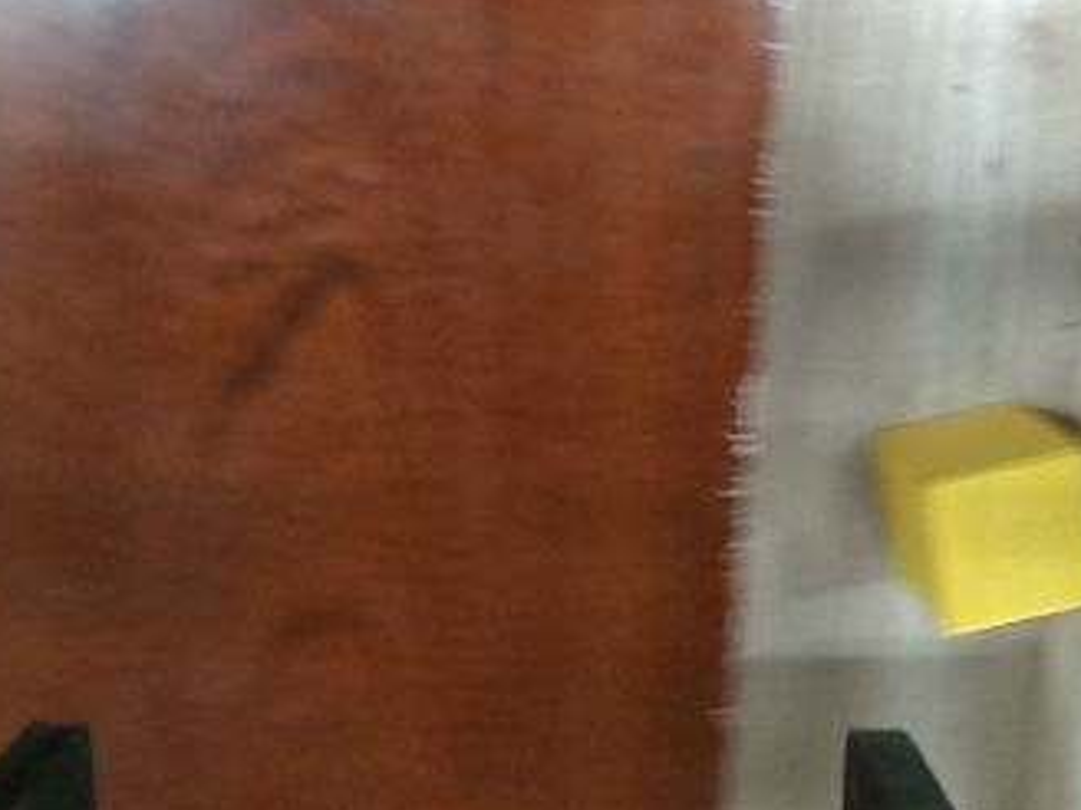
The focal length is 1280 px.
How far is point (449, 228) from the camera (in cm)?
29.8
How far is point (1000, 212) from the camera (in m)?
0.395
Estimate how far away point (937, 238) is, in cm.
39.5
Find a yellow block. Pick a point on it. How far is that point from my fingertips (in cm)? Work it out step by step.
Where the fingertips would meet: pixel (467, 796), depth ≈ 16.4 cm
Yellow block: pixel (987, 488), depth ≈ 36.5 cm
Ahead = object depth - fingertip depth = 36.5 - 16.4 = 20.1 cm
Right of the fingertips ≈ 13.6 cm
Down from the fingertips ≈ -1.2 cm
Total distance = √(ahead² + right² + down²) = √(20.1² + 13.6² + (-1.2)²) = 24.3 cm
